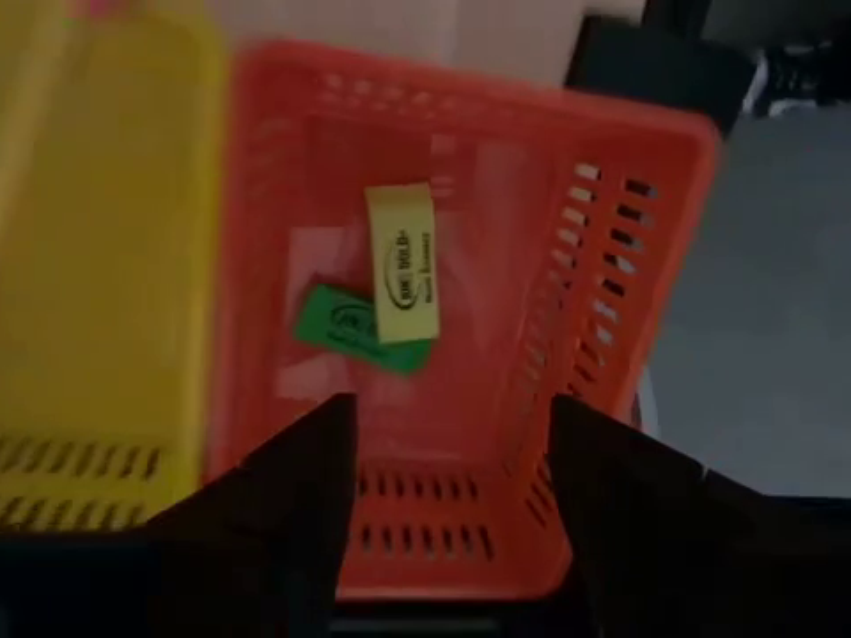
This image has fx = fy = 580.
Question: In the direction the gripper is pointing, how far off is the small green eraser at column 337, row 326, in centimeters?
Answer: approx. 8.8 cm

Question: Quick one: in the hand's frame, is the orange bin at column 569, row 174 up or down from the tool line, and how far, in centimeters?
Answer: up by 3.7 cm

Question: How far are you from the yellow eraser at column 399, row 204? Measure from the fingertips. In centimeters, please.
Answer: approx. 8.3 cm

Question: The orange bin at column 569, row 174: still ahead of the fingertips after they advance 5 cm in the direction they face?
Answer: yes

Question: camera view, up or down, to get the fingers pointed at the yellow bin at column 31, row 108
Answer: up

Question: Figure out whether the orange bin at column 569, row 174 lies left or right of the hand.
Answer: right

Question: Camera view: the small green eraser at column 337, row 326 left or right of the gripper?
Answer: left

Question: What is the lateral distance, with direction, from the gripper tips to the yellow bin at column 31, row 108, in centimeters?
Answer: left by 11.8 cm

